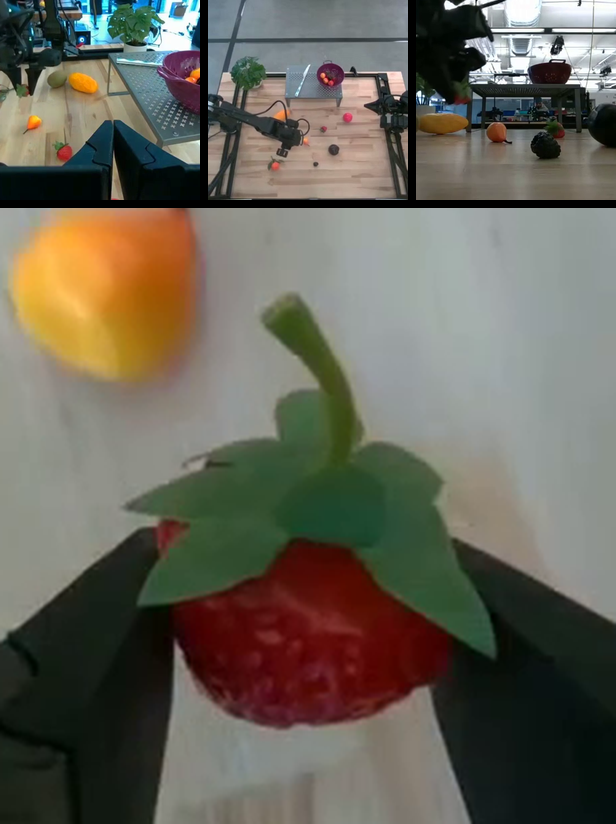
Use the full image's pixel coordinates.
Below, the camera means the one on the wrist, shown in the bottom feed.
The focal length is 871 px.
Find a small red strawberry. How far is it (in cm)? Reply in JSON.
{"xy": [298, 629], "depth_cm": 8.7}
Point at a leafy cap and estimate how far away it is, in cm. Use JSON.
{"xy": [319, 511], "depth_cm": 9.4}
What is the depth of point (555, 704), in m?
0.070
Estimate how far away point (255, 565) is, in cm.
8.8
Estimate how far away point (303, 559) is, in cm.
9.1
